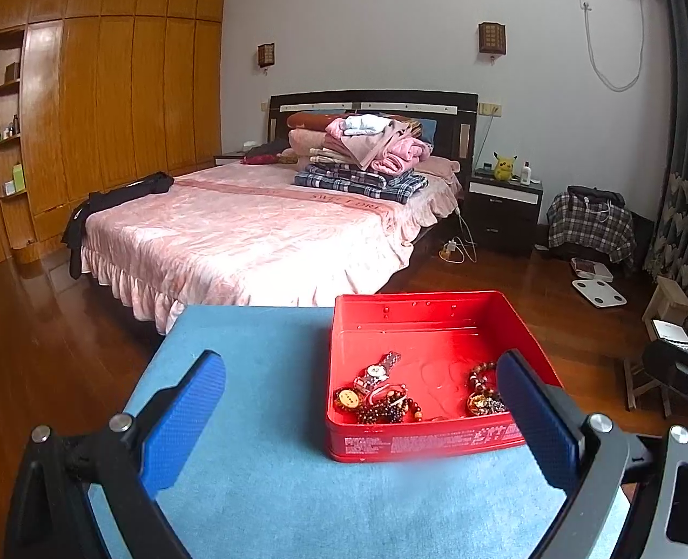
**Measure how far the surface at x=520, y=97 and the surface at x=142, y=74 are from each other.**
3.3 m

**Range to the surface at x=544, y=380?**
0.3 m

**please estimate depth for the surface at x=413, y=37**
2.0 m

